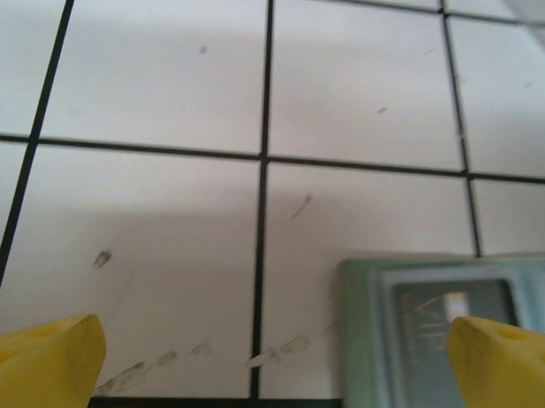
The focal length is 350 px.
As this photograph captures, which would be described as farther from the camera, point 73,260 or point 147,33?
point 147,33

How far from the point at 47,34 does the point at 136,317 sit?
0.140 metres

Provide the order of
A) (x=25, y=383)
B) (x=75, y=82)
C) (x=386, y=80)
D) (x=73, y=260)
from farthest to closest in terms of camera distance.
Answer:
(x=386, y=80) > (x=75, y=82) > (x=73, y=260) > (x=25, y=383)

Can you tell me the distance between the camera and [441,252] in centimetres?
15.6

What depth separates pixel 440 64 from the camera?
18.8cm

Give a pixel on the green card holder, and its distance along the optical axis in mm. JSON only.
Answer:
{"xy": [356, 346], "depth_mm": 140}

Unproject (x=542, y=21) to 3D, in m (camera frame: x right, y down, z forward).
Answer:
(0.159, -0.108, 0.206)

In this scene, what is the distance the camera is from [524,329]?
0.081m

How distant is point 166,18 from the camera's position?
0.577ft

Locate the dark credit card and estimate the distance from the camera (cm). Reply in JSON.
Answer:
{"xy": [414, 346], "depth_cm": 13.4}

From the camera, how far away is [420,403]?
0.131 meters

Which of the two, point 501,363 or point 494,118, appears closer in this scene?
point 501,363

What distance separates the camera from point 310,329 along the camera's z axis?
14.0 centimetres

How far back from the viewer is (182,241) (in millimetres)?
144

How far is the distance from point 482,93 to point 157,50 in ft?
0.559

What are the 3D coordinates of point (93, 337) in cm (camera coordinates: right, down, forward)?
(-4.7, 3.5, 9.0)

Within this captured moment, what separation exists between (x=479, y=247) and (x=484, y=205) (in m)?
0.021

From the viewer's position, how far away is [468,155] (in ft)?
0.569

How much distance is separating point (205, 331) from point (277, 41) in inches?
5.64
